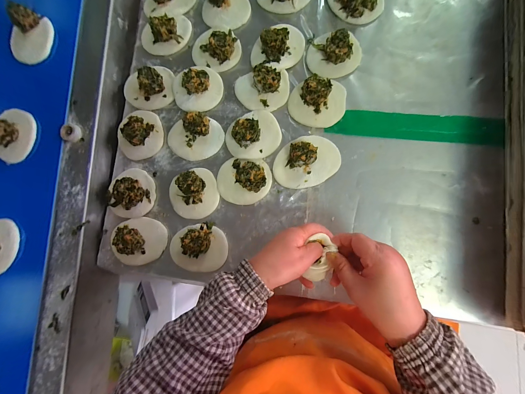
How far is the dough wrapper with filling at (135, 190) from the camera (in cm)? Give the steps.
Endpoints: (132, 168), (132, 218)
Physical size ≈ 8.6 cm
Size in the image = 218 − 168 = 50 px
Focal length ≈ 230 px
Distance from the camera = focal length × physical size ÷ size in the image = 230 × 8.6 ÷ 50 = 39.6 cm
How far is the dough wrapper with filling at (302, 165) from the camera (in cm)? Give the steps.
Endpoints: (273, 163), (341, 163)
Physical size ≈ 10.9 cm
Size in the image = 341 − 273 = 68 px
Distance from the camera = focal length × physical size ÷ size in the image = 230 × 10.9 ÷ 68 = 36.9 cm
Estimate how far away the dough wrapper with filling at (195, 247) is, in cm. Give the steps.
Endpoints: (169, 247), (228, 247)
Physical size ≈ 9.6 cm
Size in the image = 228 − 169 = 59 px
Distance from the camera = focal length × physical size ÷ size in the image = 230 × 9.6 ÷ 59 = 37.4 cm
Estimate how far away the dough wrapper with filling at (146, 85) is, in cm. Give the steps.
Endpoints: (123, 88), (172, 89)
Physical size ≈ 9.0 cm
Size in the image = √((172 − 123)² + (89 − 88)²) = 49 px
Distance from the camera = focal length × physical size ÷ size in the image = 230 × 9.0 ÷ 49 = 42.2 cm
